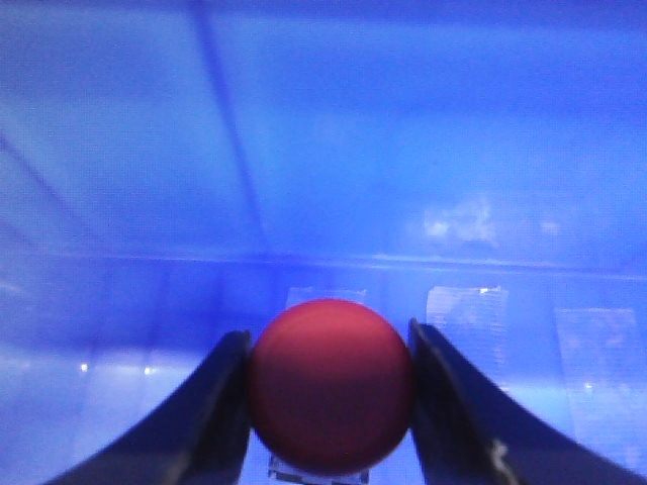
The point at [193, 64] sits 10.3 centimeters from the camera.
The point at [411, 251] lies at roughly 18.0 centimeters from the camera.
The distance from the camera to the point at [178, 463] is 6.7 centimeters.
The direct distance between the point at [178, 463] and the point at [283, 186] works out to 8.9 centimeters.
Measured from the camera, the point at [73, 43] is 10.0 centimeters away.
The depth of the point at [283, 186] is 14.3 centimeters.
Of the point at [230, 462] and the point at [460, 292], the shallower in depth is the point at [230, 462].
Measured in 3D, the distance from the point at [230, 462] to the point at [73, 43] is 8.7 centimeters.
